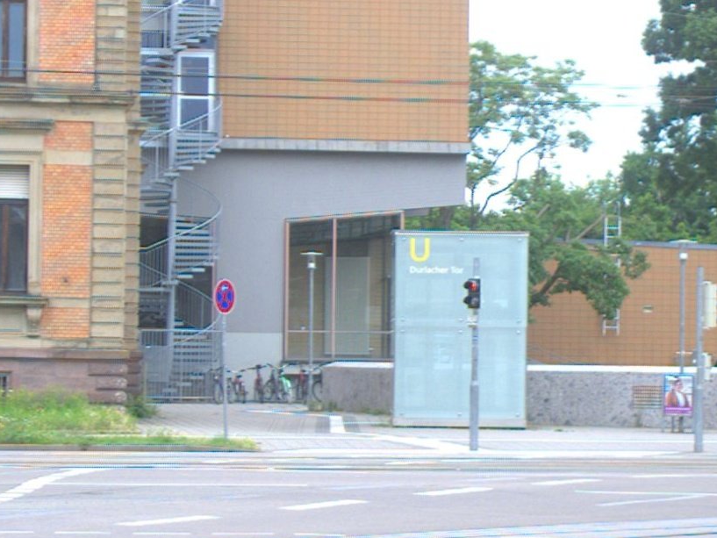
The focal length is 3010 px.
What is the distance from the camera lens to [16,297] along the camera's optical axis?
59946 mm

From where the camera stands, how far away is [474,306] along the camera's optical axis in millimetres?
64126

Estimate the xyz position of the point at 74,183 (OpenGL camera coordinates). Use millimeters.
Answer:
(-5718, 1700, -60279)

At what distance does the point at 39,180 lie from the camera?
60.4 m

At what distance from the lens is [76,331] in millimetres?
60231

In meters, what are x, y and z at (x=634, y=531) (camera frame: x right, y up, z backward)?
(2.45, -2.32, -26.84)

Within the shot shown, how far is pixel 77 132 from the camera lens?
60.3 m

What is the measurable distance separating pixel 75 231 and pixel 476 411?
979cm

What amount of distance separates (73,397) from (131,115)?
590 centimetres

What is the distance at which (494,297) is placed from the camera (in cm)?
5405

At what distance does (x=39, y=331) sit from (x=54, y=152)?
359cm

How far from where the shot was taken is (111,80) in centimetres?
6039

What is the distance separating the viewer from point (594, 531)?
26821 millimetres

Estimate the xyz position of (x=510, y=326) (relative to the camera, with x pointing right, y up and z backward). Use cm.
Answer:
(322, -123, -6410)

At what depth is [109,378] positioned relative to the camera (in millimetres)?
60246

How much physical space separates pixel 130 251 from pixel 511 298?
872 centimetres

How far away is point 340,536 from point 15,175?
36036 millimetres
